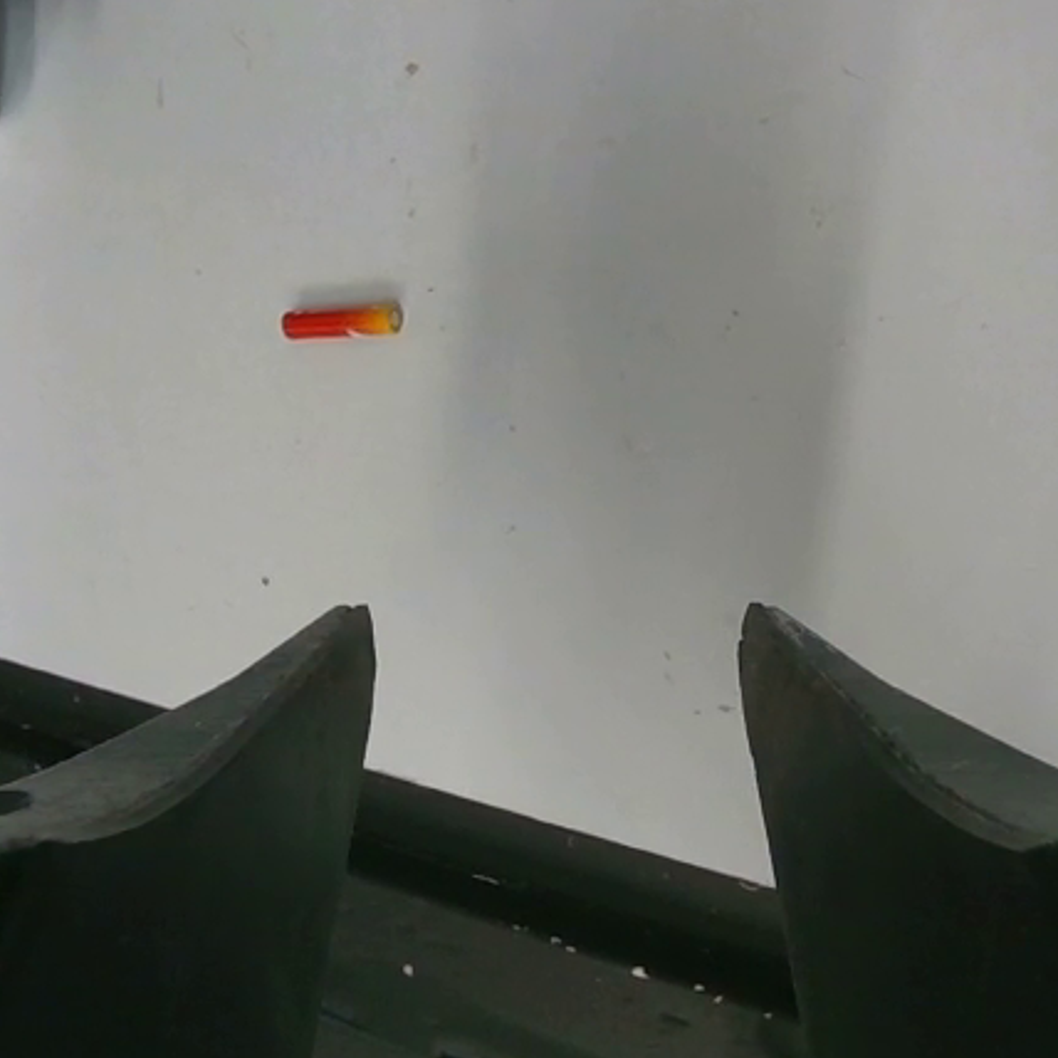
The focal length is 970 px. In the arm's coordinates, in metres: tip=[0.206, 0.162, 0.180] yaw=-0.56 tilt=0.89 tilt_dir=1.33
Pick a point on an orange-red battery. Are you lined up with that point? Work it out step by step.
Orange-red battery: at (384, 315)
Where the gripper would land if lowered straight down: (748, 541)
Gap right in the picture ≈ -0.121 m
Gap up in the picture ≈ 0.074 m
Picture right, in the arm's axes = (cos(yaw), sin(yaw)) = (cos(-0.56), sin(-0.56)) = (0.847, -0.531)
Picture up, in the arm's axes = (-sin(yaw), cos(yaw)) = (0.531, 0.847)
Move = gap right · picture right + gap up · picture up = -0.121 · (0.847, -0.531) + 0.074 · (0.531, 0.847) = (-0.063, 0.127) m
New position = tip + move = (0.206, 0.162) + (-0.063, 0.127) = (0.143, 0.289) m
Distance to move = √((-0.063)² + 0.127²) = 0.142 m
Lined up (within 0.02 m)? 0.142 ≥ 0.02, so no
